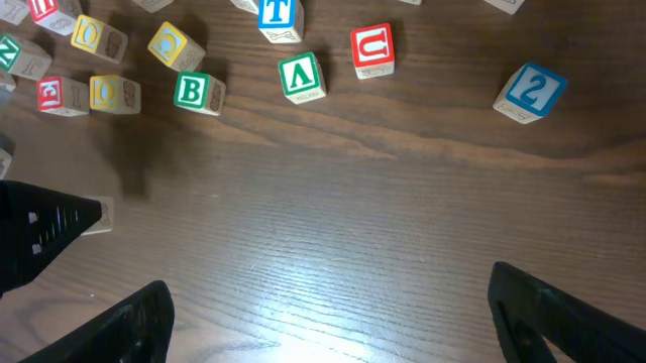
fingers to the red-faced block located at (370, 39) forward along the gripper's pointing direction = 20cm
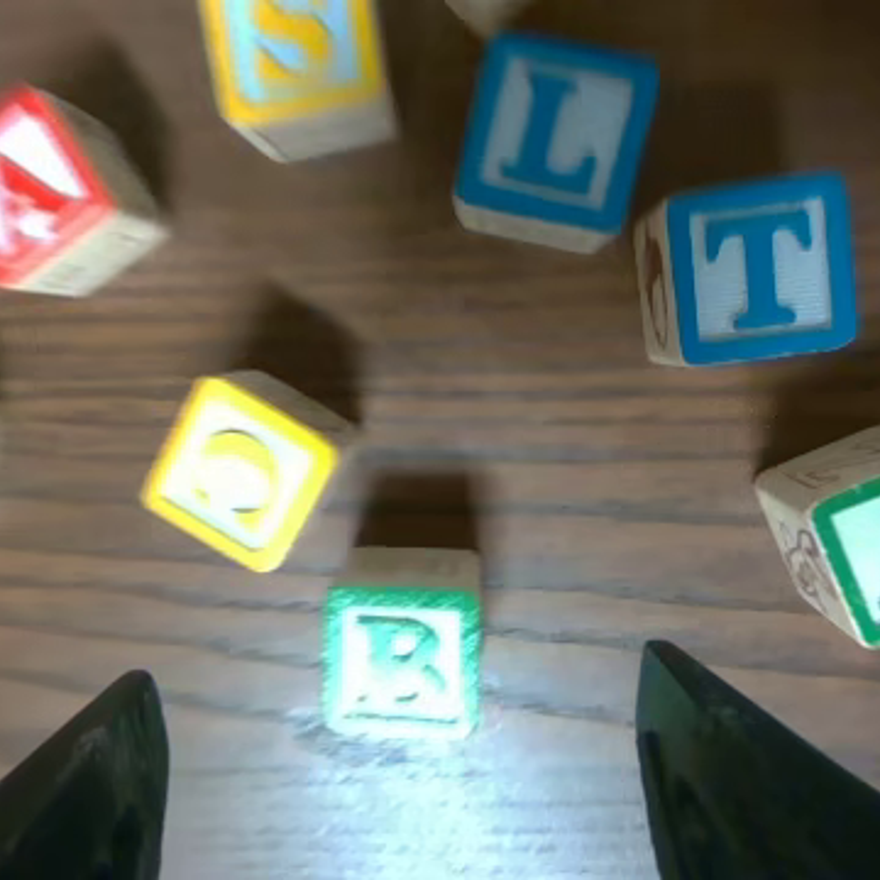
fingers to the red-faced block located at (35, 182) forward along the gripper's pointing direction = 9cm
